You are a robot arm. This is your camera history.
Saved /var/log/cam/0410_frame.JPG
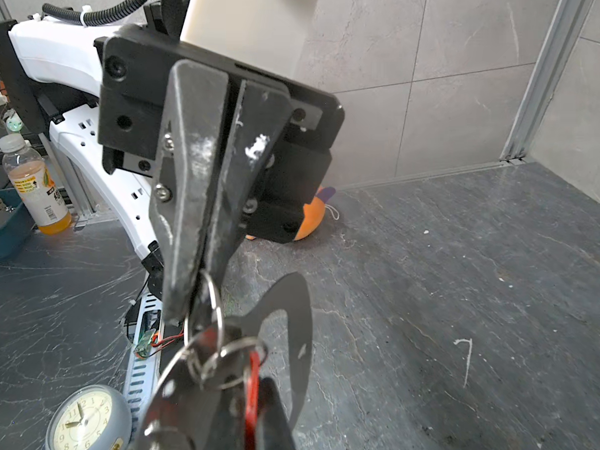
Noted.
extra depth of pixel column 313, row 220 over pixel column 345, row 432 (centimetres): 19
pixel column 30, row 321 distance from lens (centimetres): 50
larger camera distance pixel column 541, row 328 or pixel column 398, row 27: pixel column 398, row 27
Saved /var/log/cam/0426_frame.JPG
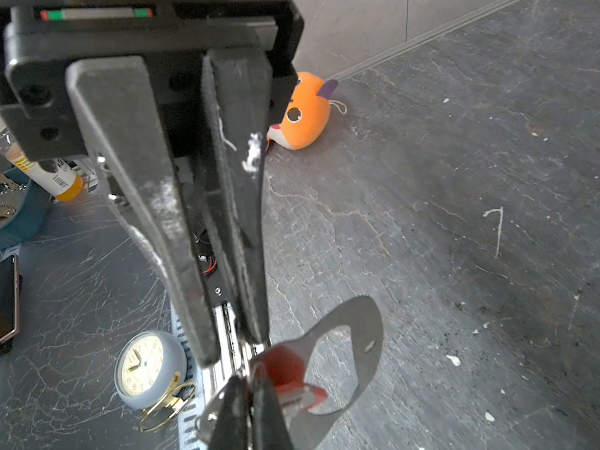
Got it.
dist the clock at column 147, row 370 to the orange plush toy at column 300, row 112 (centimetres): 40
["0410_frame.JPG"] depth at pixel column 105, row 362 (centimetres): 45
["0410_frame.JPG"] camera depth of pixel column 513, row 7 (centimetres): 69
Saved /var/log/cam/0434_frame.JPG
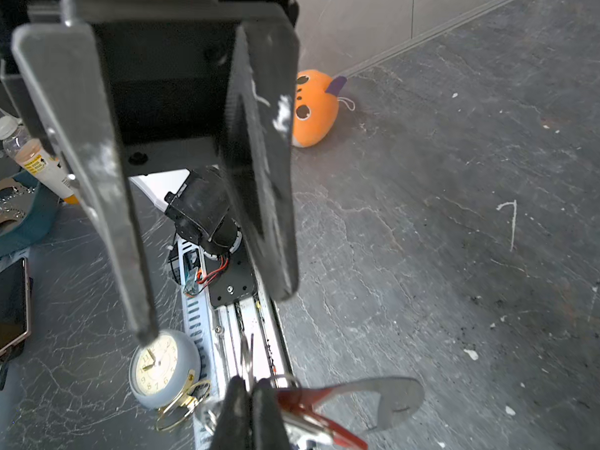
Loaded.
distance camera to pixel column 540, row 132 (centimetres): 51
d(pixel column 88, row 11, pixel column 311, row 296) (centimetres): 41
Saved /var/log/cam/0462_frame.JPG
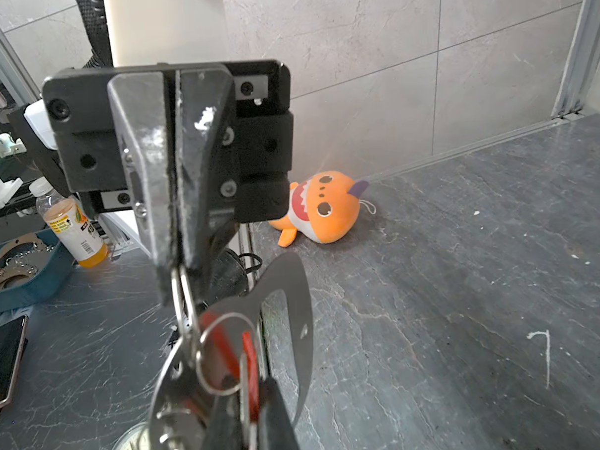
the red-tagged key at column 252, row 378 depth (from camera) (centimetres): 9
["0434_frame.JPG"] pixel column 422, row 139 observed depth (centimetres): 55
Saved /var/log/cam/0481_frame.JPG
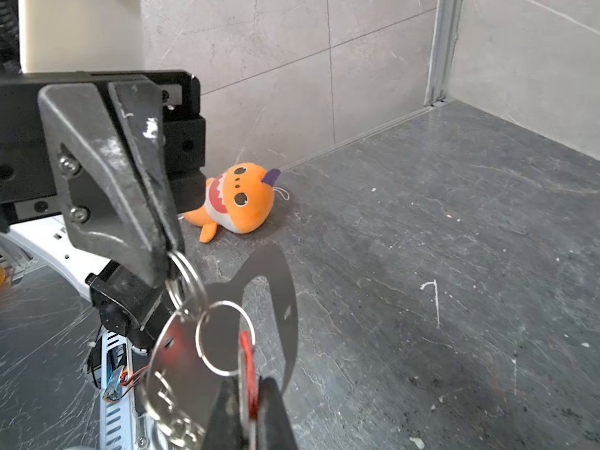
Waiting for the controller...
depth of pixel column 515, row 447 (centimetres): 37
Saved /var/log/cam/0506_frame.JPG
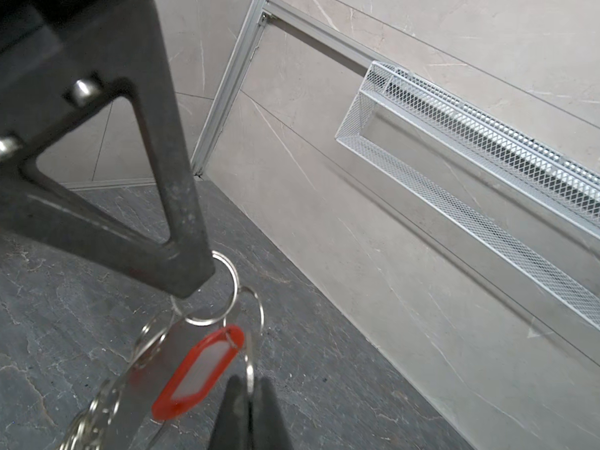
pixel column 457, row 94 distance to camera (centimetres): 60
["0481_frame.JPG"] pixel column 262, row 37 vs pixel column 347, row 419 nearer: pixel column 347, row 419
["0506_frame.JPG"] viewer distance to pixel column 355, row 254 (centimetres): 73
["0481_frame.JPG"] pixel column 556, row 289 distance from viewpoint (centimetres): 48
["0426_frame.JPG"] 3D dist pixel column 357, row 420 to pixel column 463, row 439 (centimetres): 10
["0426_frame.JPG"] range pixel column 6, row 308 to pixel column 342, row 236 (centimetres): 57
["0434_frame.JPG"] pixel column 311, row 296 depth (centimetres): 46
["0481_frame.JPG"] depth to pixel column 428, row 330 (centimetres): 45
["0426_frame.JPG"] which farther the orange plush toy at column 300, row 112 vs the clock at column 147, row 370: orange plush toy
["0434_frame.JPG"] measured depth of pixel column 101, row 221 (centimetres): 8
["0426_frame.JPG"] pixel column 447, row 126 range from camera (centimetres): 55
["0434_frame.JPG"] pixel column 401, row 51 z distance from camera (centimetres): 66
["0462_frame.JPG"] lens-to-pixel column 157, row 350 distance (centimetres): 51
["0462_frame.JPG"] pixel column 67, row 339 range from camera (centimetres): 55
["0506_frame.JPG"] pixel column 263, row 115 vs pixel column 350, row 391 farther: pixel column 263, row 115
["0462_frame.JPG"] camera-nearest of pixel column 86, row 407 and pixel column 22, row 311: pixel column 86, row 407
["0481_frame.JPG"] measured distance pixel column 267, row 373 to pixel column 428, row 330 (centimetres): 21
